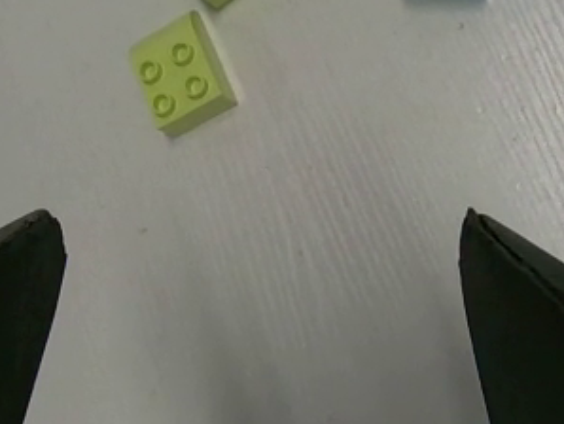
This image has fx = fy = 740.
<question>How far is the point at (116, 194) away from the point at (65, 186) (centimeters)? Digits only.</question>
<answer>2.7</answer>
<question>How far is the point at (148, 99) away from the point at (195, 398) (centimeters)? Digits only.</question>
<answer>12.5</answer>
<question>How far is the point at (352, 307) away from the point at (409, 381) (centimeters)? Digits only.</question>
<answer>3.5</answer>
